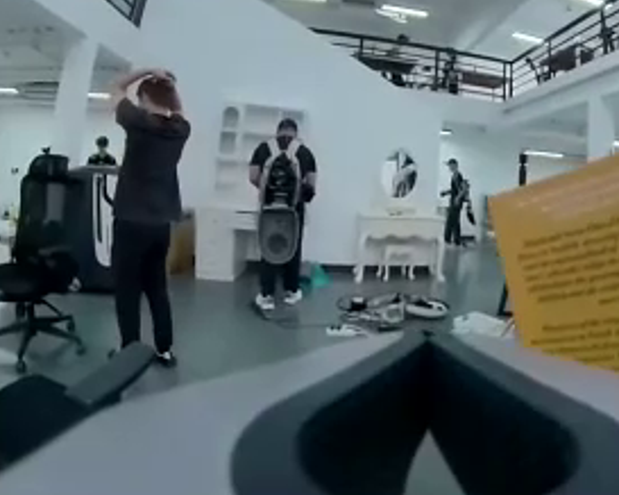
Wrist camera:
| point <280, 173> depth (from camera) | 300.1 cm |
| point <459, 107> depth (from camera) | 510.5 cm |
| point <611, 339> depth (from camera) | 15.5 cm |
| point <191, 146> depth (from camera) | 388.4 cm |
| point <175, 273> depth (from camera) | 385.3 cm |
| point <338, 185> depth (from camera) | 404.4 cm |
